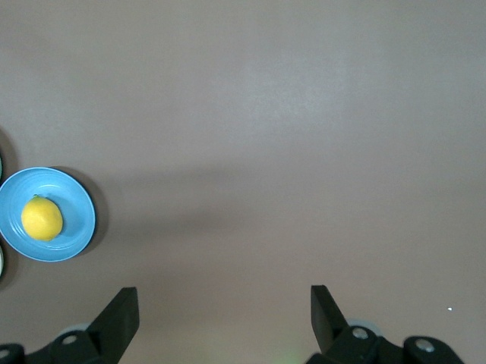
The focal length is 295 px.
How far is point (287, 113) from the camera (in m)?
0.579
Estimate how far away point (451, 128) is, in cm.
58.8
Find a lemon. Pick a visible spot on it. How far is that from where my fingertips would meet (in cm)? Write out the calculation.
Where the fingertips would meet: at (225, 290), depth ≈ 16.4 cm
Lemon: at (43, 218), depth ≈ 55.0 cm
Ahead = object depth - fingertip depth = 55.0 - 16.4 = 38.6 cm
Right of the fingertips ≈ -37.1 cm
Down from the fingertips ≈ 0.8 cm
Distance = √(ahead² + right² + down²) = √(38.6² + (-37.1)² + 0.8²) = 53.5 cm
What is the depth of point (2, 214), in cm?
58.5
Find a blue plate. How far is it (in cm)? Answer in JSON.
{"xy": [77, 204], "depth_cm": 59.5}
